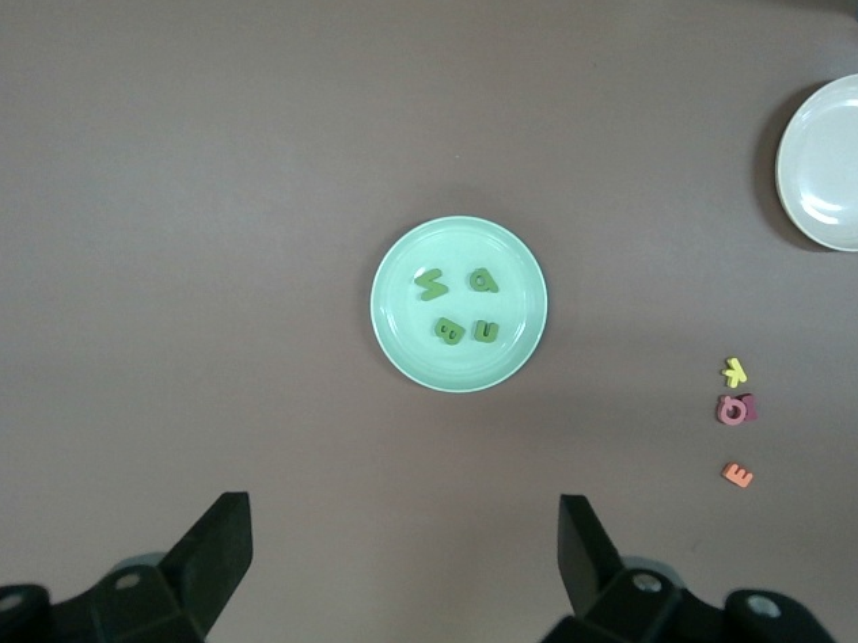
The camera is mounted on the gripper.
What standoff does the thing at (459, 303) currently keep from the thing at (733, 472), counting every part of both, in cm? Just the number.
29.6
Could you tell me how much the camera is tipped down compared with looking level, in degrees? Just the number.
83
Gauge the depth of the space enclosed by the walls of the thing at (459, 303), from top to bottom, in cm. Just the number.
2.0
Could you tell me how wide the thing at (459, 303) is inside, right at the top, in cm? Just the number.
18.8
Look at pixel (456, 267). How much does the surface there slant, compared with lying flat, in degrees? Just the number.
1
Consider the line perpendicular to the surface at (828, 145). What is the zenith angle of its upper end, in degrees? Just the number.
2
